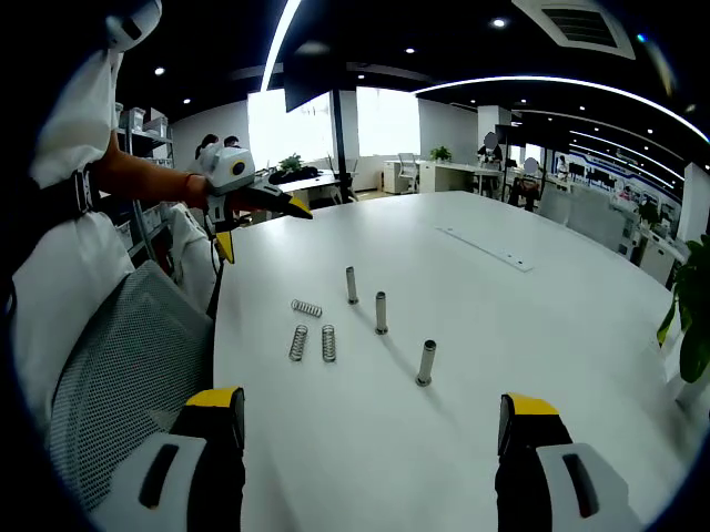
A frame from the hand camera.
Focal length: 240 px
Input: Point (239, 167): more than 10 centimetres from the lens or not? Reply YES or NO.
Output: YES
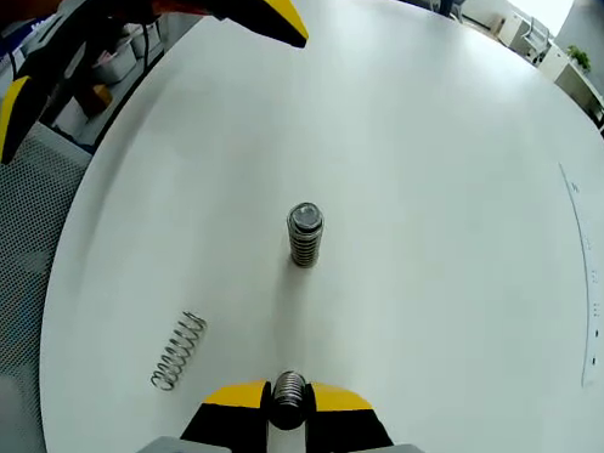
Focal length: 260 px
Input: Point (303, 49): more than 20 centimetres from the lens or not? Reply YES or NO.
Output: YES
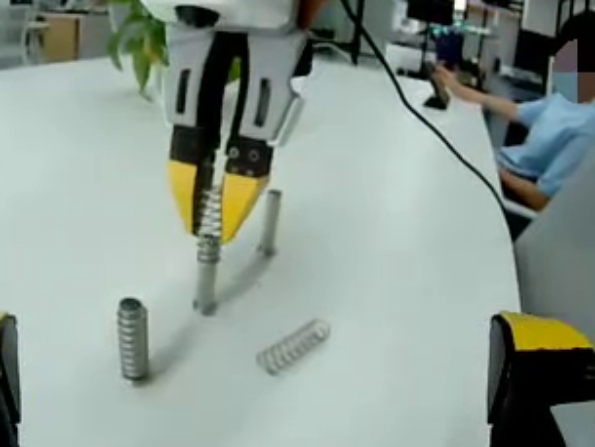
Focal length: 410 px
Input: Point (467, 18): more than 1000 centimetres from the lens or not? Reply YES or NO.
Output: NO
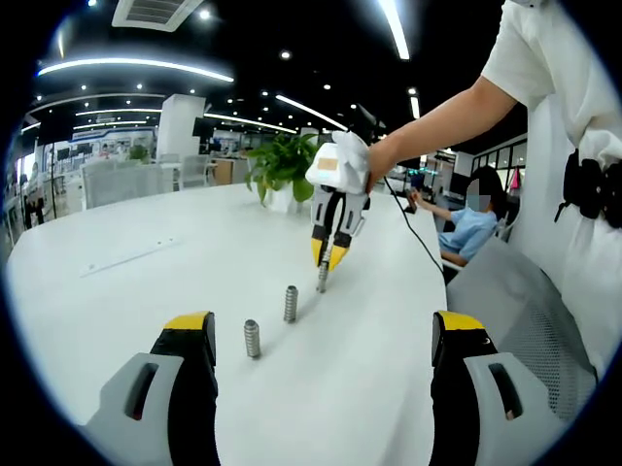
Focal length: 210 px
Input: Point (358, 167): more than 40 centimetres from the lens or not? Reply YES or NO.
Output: NO
